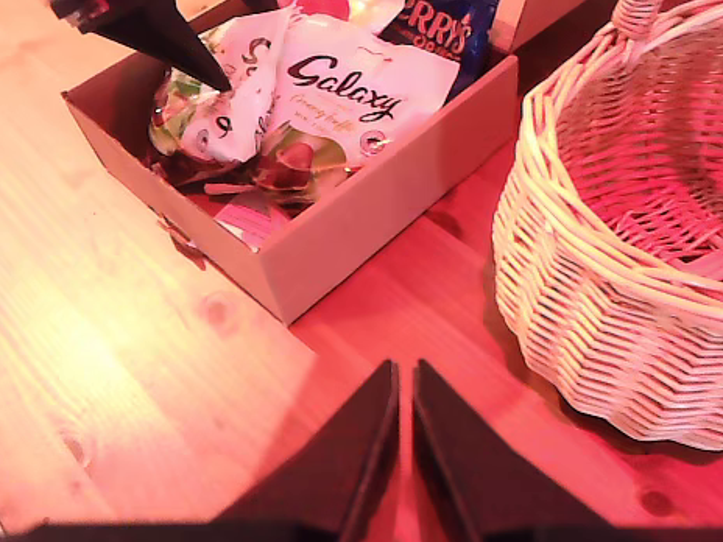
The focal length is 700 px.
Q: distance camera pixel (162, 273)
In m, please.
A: 0.426
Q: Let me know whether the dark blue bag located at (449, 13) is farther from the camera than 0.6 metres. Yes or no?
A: no
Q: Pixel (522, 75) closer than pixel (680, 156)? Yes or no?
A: no
